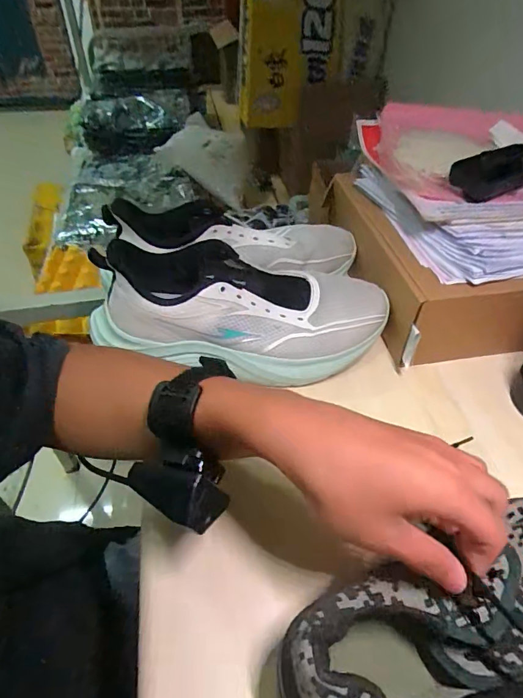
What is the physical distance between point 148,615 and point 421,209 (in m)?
0.419

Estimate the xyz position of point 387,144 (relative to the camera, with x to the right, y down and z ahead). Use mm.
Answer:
(155, -253, 535)

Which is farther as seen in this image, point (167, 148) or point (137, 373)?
point (167, 148)

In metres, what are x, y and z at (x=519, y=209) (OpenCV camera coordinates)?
(0.259, -0.140, 0.434)

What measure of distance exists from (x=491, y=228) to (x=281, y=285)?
209 mm

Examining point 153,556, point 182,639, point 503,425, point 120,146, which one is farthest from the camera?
point 120,146

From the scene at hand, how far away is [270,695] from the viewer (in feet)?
0.846

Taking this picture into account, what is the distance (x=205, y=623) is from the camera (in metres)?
0.284

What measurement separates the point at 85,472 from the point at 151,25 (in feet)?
7.383

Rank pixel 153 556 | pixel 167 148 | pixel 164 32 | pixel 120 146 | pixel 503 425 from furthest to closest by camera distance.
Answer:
pixel 164 32 → pixel 120 146 → pixel 167 148 → pixel 503 425 → pixel 153 556

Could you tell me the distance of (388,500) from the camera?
0.217 metres

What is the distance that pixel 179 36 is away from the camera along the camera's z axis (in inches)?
77.47

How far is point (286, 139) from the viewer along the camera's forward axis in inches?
50.28

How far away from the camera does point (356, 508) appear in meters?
0.216

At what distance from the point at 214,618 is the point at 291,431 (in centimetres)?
15.2

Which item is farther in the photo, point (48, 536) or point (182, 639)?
point (48, 536)

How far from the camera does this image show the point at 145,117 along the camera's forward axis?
1.438 metres

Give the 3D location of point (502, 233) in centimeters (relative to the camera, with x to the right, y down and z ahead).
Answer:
(23.1, -11.1, 41.5)

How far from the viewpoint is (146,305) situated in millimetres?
368

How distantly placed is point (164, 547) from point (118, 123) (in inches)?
58.89

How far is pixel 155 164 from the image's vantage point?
133.6cm

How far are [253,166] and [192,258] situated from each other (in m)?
1.175

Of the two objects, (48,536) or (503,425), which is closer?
(503,425)
